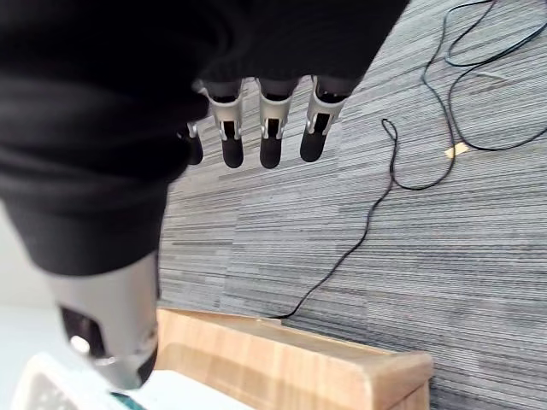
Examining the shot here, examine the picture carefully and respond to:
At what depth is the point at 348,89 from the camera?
0.396 ft

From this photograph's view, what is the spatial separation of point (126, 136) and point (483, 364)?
0.534m

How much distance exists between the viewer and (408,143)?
0.584 meters

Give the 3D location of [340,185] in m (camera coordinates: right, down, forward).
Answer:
(0.182, -0.087, 0.668)

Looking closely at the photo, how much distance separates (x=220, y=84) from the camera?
12.9cm

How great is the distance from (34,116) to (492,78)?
2.344 ft

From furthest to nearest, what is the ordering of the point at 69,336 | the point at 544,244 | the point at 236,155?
1. the point at 544,244
2. the point at 236,155
3. the point at 69,336

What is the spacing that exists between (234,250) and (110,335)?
2.559ft

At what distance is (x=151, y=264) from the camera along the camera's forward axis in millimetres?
73

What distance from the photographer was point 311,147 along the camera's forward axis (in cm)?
17.6

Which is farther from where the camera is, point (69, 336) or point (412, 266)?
point (412, 266)

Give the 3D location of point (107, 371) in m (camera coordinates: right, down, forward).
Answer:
(-0.050, 0.047, 0.084)

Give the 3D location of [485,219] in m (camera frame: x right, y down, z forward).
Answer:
(0.365, -0.001, 0.449)

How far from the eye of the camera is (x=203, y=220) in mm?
1019

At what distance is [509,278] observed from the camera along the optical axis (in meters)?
0.404

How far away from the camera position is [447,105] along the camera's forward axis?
556mm

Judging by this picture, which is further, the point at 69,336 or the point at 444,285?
the point at 444,285

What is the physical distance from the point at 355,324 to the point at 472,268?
0.731 feet

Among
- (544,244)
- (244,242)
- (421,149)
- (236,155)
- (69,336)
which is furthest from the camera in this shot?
(244,242)

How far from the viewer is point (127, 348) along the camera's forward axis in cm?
8.1

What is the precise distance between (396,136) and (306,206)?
0.266 metres

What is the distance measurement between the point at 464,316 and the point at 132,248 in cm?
51.7

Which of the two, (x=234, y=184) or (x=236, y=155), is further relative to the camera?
(x=234, y=184)
